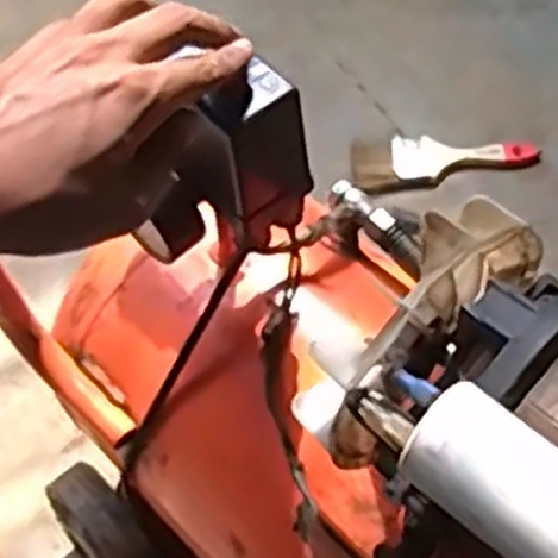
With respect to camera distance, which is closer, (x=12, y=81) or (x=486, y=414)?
(x=486, y=414)

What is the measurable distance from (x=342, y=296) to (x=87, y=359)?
171mm

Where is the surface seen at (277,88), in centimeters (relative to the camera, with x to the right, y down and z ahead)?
(0.0, -9.3, 45.8)

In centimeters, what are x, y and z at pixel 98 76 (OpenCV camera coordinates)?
(-6.9, -7.8, 37.3)

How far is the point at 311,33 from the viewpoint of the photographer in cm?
117.8

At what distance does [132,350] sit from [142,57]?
27.3 cm

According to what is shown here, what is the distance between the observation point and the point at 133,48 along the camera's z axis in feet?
1.28

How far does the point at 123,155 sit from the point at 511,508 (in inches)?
7.74

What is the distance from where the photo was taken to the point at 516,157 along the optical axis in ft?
3.34

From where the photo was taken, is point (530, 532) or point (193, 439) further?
point (193, 439)

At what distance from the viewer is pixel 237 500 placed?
582 mm

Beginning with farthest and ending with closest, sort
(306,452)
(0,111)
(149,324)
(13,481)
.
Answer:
(13,481) → (149,324) → (306,452) → (0,111)

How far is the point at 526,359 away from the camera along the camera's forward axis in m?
0.38

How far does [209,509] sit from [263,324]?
0.379ft

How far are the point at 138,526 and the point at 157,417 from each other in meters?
0.13

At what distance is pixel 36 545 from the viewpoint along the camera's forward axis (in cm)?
80.4

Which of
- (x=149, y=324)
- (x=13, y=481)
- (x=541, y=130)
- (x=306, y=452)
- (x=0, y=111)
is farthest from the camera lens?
(x=541, y=130)

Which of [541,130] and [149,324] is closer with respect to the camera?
[149,324]

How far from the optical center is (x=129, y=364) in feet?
2.05

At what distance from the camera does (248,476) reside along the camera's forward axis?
0.58 meters

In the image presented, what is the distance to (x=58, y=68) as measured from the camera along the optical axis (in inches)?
14.82

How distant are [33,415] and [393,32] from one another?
2.070ft

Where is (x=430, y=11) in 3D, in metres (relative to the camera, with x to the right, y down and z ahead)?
(0.195, -0.348, 1.194)
